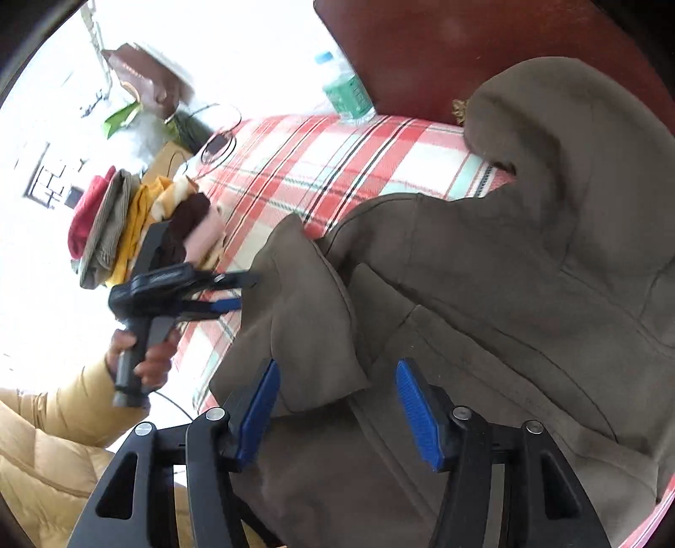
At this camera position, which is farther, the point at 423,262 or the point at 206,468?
the point at 423,262

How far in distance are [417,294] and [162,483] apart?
8.33 inches

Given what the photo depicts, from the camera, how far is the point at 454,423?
6.9 cm

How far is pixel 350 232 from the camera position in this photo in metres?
0.26

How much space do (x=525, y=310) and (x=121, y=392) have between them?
13.71 inches

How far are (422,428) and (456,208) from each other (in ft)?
0.65

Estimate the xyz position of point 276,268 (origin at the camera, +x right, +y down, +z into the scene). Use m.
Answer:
(-0.058, -0.023, 0.259)

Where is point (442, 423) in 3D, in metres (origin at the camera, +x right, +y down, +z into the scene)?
(0.034, 0.042, 0.070)

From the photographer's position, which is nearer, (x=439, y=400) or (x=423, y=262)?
(x=439, y=400)

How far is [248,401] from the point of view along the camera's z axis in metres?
0.08

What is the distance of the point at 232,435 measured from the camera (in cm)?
6.7

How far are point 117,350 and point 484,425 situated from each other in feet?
0.89

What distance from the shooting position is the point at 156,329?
0.646 ft

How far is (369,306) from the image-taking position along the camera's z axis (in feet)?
0.73

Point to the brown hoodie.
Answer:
(484,274)

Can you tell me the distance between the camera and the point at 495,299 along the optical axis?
0.18m

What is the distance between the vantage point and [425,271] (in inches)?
8.48

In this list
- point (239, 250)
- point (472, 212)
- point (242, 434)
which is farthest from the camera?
point (239, 250)
